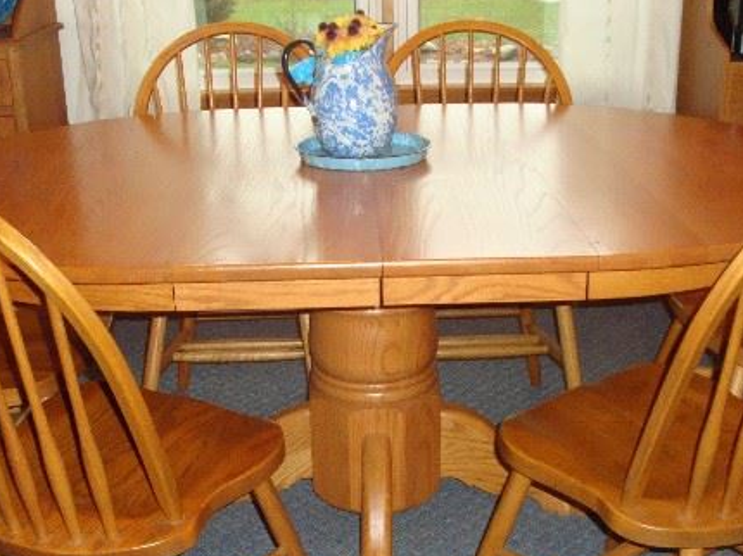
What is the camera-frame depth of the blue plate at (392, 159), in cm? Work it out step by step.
Edges: (298, 154), (429, 148)
True span across the view ≈ 20.9 cm
Span in pixels = √((429 − 298)² + (154 − 148)²) = 131 px
Focal length ≈ 1090 px
Distance from the camera = focal length × true span ÷ span in pixels = 1090 × 20.9 ÷ 131 = 173.9 cm
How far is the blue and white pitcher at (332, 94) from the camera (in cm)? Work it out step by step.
Edges: (342, 16), (342, 158)
True span across the view ≈ 21.8 cm
Span in pixels = 158 − 16 = 142 px
Distance from the camera = focal length × true span ÷ span in pixels = 1090 × 21.8 ÷ 142 = 167.3 cm
